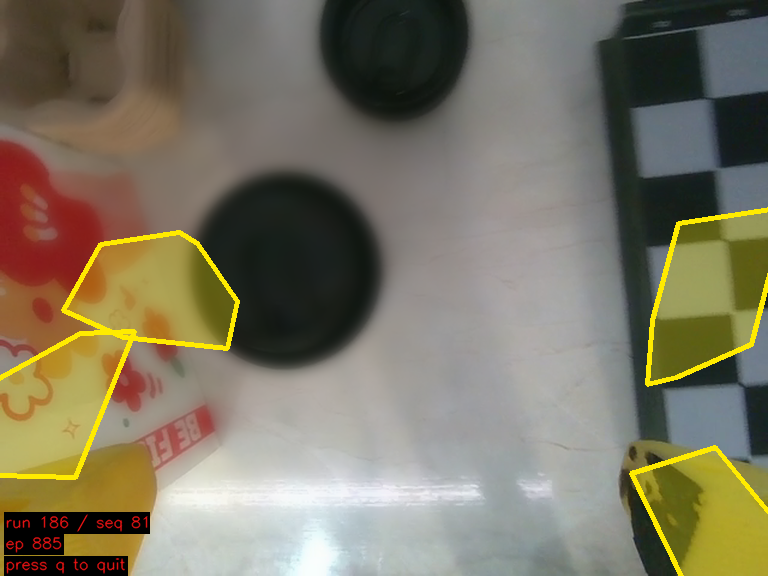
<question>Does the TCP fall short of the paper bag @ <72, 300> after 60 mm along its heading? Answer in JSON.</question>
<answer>{"estimate": true}</answer>
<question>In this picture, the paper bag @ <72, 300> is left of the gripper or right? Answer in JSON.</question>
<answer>{"estimate": "left"}</answer>
